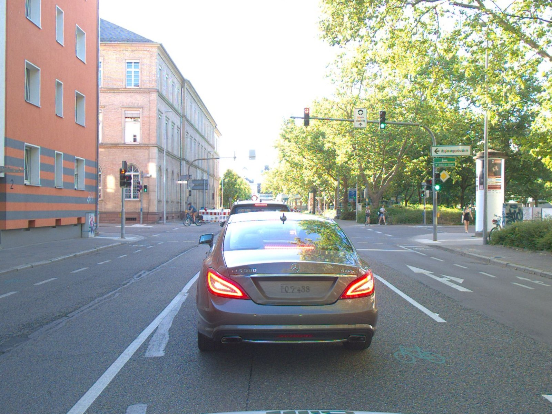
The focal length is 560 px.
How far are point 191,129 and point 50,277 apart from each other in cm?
5119

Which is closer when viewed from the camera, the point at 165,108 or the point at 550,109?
the point at 550,109

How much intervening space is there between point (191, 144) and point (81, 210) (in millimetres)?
38263

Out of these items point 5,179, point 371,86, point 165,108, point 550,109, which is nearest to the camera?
point 550,109

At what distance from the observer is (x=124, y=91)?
144ft

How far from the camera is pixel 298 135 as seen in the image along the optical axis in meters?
70.5

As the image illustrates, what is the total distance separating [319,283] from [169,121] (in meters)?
46.6

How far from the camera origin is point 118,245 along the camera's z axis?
22.3 m

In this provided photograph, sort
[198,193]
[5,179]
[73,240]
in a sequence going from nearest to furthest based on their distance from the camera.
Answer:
1. [5,179]
2. [73,240]
3. [198,193]

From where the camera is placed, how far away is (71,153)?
23.8 meters

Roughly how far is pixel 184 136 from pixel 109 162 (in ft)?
44.3

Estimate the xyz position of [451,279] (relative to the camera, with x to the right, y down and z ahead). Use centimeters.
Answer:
(387, 152, 1224)

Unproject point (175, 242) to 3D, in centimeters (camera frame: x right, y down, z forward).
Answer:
(-432, 145, 2387)

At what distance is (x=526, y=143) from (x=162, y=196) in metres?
34.0

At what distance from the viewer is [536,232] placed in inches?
747

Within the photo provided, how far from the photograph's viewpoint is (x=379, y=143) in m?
46.6

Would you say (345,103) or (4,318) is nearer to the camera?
(4,318)

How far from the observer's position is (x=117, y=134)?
145ft

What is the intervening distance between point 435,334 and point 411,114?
136 feet

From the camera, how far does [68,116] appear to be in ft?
76.6

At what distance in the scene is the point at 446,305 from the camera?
8.91 m

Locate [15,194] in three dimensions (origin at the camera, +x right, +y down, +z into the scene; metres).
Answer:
(-8.60, -0.39, 18.46)

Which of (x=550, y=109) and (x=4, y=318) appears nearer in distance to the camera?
(x=4, y=318)
